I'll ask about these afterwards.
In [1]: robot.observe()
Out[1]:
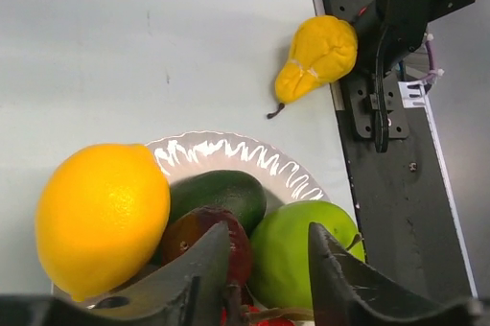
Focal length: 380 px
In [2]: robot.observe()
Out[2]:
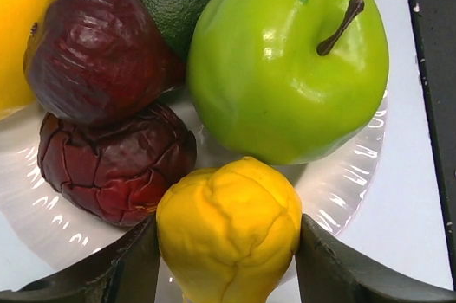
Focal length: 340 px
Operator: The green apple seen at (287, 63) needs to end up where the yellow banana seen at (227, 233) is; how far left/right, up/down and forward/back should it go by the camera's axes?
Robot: 1.9 centimeters to the left, 5.5 centimeters down, 0.3 centimeters forward
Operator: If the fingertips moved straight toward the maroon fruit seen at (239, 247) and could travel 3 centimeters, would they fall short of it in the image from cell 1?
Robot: Yes
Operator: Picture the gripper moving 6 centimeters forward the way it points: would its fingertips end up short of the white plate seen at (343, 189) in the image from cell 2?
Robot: No
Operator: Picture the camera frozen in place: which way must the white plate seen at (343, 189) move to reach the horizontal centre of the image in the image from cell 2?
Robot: Left
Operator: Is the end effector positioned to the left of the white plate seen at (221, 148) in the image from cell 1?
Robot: No
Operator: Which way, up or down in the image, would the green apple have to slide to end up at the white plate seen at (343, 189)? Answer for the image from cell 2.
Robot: Down
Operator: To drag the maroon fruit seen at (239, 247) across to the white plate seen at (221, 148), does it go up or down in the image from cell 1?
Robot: Up
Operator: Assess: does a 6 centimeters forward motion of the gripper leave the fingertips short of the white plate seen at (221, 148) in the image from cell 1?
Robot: Yes
